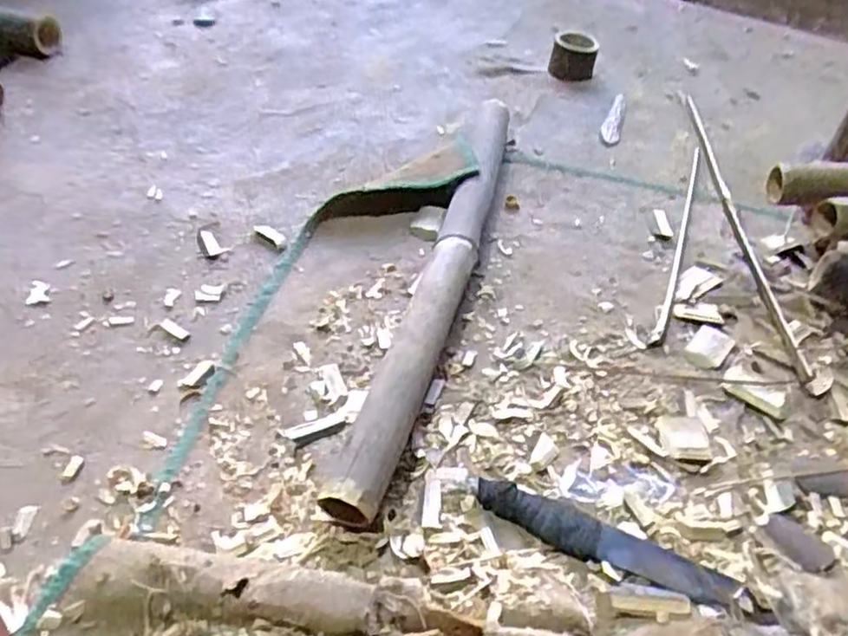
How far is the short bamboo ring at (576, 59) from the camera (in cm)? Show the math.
Endpoints: (572, 30), (572, 82)
True size ≈ 8.7 cm
Size in pixels = 82 - 30 = 52 px
Focal length ≈ 690 px
Distance from the camera = focal length · true size / size in pixels = 690 · 8.7 / 52 = 115.4 cm
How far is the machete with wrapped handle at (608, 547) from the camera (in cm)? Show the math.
Endpoints: (476, 486), (729, 602)
True size ≈ 22.5 cm
Size in pixels = √((729 - 476)² + (602 - 486)²) = 278 px
Distance from the camera = focal length · true size / size in pixels = 690 · 22.5 / 278 = 55.8 cm
